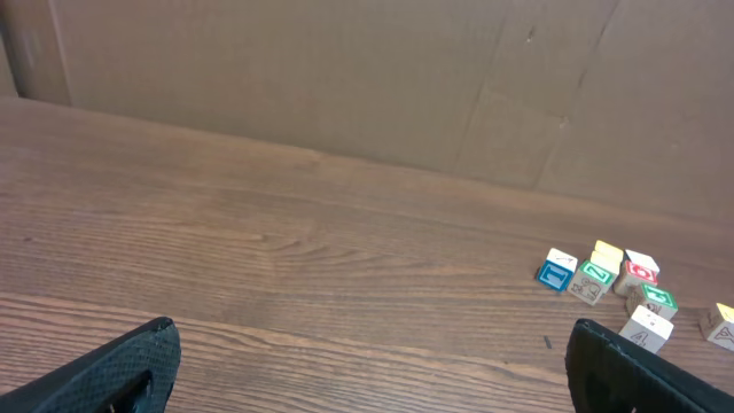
To center the gripper on the pale yellow block at (602, 247), go left or right?

To reach the pale yellow block at (602, 247), the hand has to go right.

The pale yellow block at (602, 247): how far in front of the fingers, along the direction the hand points?

The approach-axis offset between the TCP and the pale yellow block at (602, 247) is 305 millimeters.

Do you know how far the fingertips are from the pale picture block at (648, 328)?

Measured from the fingertips, the pale picture block at (648, 328) is 356 millimeters away.

